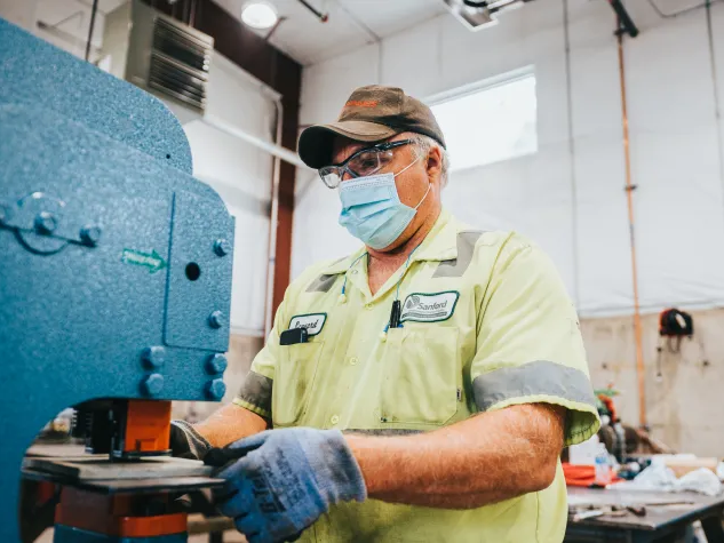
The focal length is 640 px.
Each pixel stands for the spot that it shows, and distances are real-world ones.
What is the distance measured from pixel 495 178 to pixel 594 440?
270 centimetres

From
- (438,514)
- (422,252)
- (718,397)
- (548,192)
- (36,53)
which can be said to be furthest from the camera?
(548,192)

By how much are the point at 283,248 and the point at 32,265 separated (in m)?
5.63

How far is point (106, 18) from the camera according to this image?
419 cm

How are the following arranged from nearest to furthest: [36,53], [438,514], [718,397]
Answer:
[36,53] < [438,514] < [718,397]

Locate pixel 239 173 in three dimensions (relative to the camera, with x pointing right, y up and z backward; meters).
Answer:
(-1.12, 0.90, -5.85)

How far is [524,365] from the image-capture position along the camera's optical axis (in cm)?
100

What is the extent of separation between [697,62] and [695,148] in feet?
2.04

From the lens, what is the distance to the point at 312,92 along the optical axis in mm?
6556

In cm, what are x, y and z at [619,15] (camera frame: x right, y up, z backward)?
(184, 184, -449)

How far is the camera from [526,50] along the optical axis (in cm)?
514

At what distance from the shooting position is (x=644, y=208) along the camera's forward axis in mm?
4416

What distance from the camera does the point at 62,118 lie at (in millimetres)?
705

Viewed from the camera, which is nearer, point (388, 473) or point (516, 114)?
point (388, 473)

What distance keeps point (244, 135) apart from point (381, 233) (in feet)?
13.8

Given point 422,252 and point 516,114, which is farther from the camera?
point 516,114

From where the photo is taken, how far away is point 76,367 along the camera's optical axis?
2.22 ft

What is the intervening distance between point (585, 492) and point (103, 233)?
235 cm

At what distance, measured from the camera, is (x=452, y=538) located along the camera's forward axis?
1.03 meters

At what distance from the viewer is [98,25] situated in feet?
15.5

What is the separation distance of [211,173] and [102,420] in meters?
4.96

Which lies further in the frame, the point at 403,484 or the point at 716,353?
the point at 716,353

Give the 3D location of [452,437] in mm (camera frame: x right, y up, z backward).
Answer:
(129, -236, -899)
